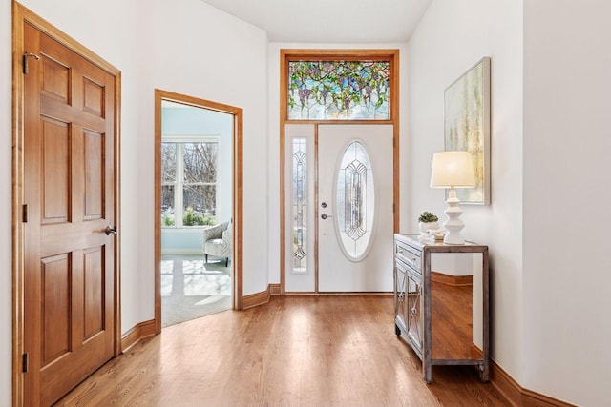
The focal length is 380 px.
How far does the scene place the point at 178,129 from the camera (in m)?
7.44

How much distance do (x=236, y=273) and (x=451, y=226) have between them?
2361mm

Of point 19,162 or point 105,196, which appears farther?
point 105,196

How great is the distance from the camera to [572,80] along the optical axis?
193 cm

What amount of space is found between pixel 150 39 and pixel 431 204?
117 inches

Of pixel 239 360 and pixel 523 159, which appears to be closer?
pixel 523 159

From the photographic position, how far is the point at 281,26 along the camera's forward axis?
416 centimetres

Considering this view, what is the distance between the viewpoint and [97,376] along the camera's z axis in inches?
99.1

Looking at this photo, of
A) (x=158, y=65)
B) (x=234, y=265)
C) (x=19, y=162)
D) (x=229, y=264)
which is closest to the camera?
(x=19, y=162)

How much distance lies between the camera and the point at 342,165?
181 inches

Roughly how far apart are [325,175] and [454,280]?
218 cm

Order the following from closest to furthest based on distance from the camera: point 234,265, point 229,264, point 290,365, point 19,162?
point 19,162, point 290,365, point 234,265, point 229,264

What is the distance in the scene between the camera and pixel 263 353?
9.45 ft

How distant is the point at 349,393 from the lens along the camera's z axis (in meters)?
2.28

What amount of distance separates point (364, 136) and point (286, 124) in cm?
95

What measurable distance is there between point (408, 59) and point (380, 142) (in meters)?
1.06

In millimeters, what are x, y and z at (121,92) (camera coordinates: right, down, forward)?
(-1424, -858, 2932)

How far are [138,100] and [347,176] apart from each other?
8.02 feet

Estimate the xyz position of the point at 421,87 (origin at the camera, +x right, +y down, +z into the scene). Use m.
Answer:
(1.24, -1.24, 4.04)

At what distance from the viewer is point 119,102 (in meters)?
2.88

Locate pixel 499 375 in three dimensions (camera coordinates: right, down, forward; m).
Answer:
(1.18, 1.04, 2.29)

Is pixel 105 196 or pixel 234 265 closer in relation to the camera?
pixel 105 196

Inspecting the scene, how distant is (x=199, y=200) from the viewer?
296 inches
